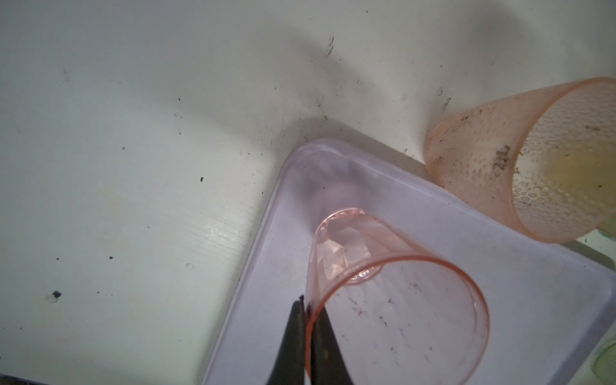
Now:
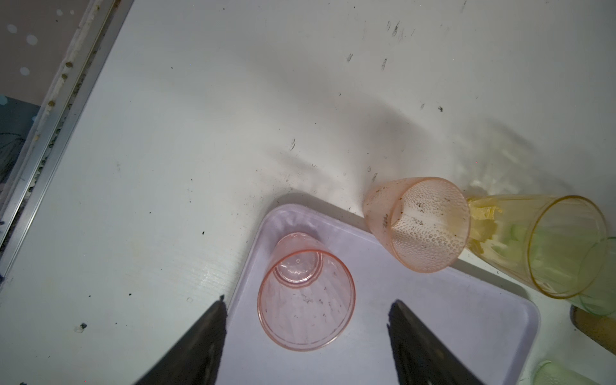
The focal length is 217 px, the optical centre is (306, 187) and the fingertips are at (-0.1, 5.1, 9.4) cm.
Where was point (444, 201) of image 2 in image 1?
[580, 132]
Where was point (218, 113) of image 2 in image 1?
out of view
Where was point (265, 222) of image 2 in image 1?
[288, 167]
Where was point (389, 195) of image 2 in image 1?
[507, 117]
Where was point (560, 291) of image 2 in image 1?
out of view
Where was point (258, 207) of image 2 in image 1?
[278, 144]
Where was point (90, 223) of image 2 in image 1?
[40, 161]
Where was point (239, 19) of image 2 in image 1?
out of view
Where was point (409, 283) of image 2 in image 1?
[472, 252]
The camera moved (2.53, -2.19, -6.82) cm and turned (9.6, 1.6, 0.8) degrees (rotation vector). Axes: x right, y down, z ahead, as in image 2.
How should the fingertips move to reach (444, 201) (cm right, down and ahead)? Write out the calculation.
In image 1: (580, 132)
Lens distortion: small
Without the rotation = (580, 132) rotated by (-9.6, -1.6, -0.8) degrees = (557, 167)
Shift in x = 557 - 444 = 113 px
Pixels from centre = 557 - 306 = 251 px
Depth = (focal length * move right - pixels from centre * move ahead) / shift = (217 * 2.53 - 251 * (-6.82)) / 113 = (549.01 - (-1711.82)) / 113 = 2260.83 / 113 = 20.0 cm
Right of the camera = (x - centre x) * depth / focal length = (444 - 306) * 20.0 / 217 = 12.7 cm
Down from the camera = (y - centre y) * depth / focal length = (201 - 187) * 20.0 / 217 = 1.3 cm
Offset = (right, down, depth) - fingertips = (12.7, 1.3, 20.0) - (-0.1, 5.1, 9.4) = (12.8, -3.8, 10.6) cm
Between the fingers? no
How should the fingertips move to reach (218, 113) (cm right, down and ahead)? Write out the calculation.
In image 1: out of view, so can't triangulate
Depth ~ 21.8 cm
Right of the camera ~ -8.8 cm
Down from the camera ~ -6.9 cm
Offset = (right, down, depth) - fingertips = (-8.8, -6.9, 21.8) - (-0.1, 5.1, 9.4) = (-8.7, -12.0, 12.4) cm
Between the fingers? no
